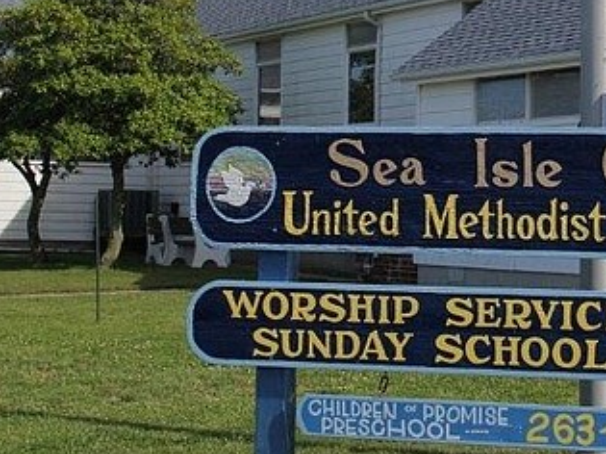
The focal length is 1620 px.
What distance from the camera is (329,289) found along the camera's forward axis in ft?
28.2

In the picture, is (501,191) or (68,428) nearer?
(501,191)

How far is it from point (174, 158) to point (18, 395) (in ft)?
52.5

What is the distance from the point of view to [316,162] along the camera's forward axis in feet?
28.1

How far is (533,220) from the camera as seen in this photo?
819 centimetres

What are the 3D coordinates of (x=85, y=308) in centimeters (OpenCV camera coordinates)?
(-257, 96, 1987)

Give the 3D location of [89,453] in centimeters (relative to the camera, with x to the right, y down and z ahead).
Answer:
(-128, 136, 1013)

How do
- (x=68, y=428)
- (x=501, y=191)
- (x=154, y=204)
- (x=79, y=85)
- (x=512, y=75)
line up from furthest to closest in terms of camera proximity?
(x=154, y=204)
(x=79, y=85)
(x=512, y=75)
(x=68, y=428)
(x=501, y=191)

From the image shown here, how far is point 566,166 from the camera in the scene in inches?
321

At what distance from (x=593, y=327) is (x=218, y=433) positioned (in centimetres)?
346

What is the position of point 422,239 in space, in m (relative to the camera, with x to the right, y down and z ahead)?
(0.61, 0.07, 8.40)

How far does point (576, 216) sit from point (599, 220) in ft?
0.39

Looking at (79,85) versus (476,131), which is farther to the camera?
(79,85)

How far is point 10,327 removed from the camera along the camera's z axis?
17432 millimetres

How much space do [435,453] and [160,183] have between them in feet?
80.9

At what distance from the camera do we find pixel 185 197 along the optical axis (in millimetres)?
32857

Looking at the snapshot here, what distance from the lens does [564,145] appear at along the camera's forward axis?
8145mm

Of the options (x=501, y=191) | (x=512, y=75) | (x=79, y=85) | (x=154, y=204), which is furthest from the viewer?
(x=154, y=204)

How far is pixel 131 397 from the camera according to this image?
1244 centimetres

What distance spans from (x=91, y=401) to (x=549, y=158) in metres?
5.22

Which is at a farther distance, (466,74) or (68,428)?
(466,74)

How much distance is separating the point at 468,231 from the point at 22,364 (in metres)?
7.01

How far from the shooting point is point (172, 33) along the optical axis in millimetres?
27544
